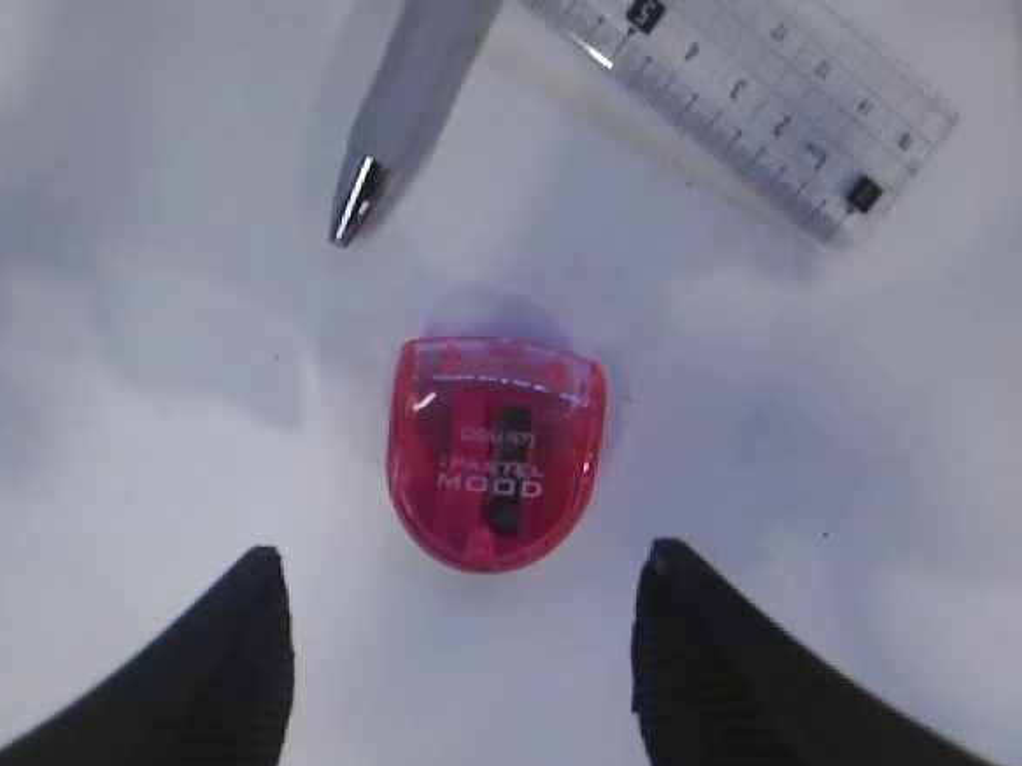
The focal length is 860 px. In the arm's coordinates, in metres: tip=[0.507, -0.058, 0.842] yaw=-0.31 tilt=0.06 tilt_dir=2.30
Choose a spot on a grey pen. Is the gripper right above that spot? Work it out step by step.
Grey pen: pixel (439, 34)
Where the gripper would land: (461, 477)
Error right in the picture ≈ -0.004 m
Error up in the picture ≈ 0.069 m
Picture right, in the arm's axes = (cos(yaw), sin(yaw)) = (cos(-0.31), sin(-0.31)) = (0.952, -0.305)
Picture up, in the arm's axes = (-sin(yaw), cos(yaw)) = (0.305, 0.952)
Move = error right * picture right + error up * picture up = -0.004 * (0.952, -0.305) + 0.069 * (0.305, 0.952) = (0.017, 0.067) m
Goal = tip + move = (0.507, -0.058) + (0.017, 0.067) = (0.524, 0.009) m
Distance to move = sqrt(0.017^2 + 0.067^2) = 0.069 m
Lined up (within 0.02 m)? 0.069 >= 0.02, so no
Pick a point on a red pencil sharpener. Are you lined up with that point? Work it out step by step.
Red pencil sharpener: pixel (498, 419)
Where the gripper would land: (461, 477)
Error right in the picture ≈ 0.006 m
Error up in the picture ≈ 0.009 m
Picture right, in the arm's axes = (cos(yaw), sin(yaw)) = (cos(-0.31), sin(-0.31)) = (0.952, -0.305)
Picture up, in the arm's axes = (-sin(yaw), cos(yaw)) = (0.305, 0.952)
Move = error right * picture right + error up * picture up = 0.006 * (0.952, -0.305) + 0.009 * (0.305, 0.952) = (0.008, 0.007) m
Goal = tip + move = (0.507, -0.058) + (0.008, 0.007) = (0.515, -0.051) m
Distance to move = sqrt(0.008^2 + 0.007^2) = 0.011 m
Lined up (within 0.02 m)? 0.011 < 0.02, so yes
